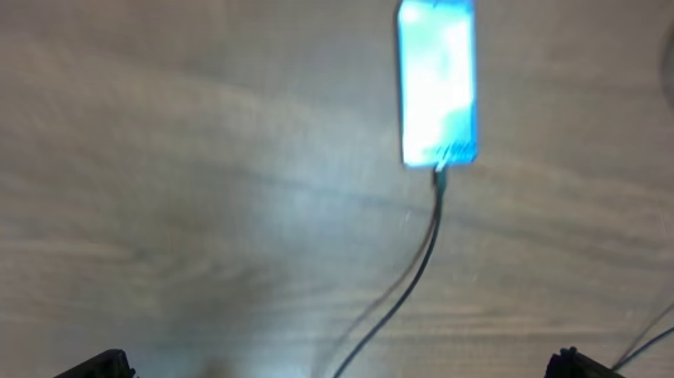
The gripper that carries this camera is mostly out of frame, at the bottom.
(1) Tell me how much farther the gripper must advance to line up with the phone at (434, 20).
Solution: Along where the gripper points, the separation between its tips and the phone at (434, 20) is 14.7 in.
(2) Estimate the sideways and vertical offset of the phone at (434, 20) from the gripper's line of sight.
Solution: Along its own axes, the gripper should go toward the phone at (434, 20) by 3.9 in to the right and 3.1 in up.
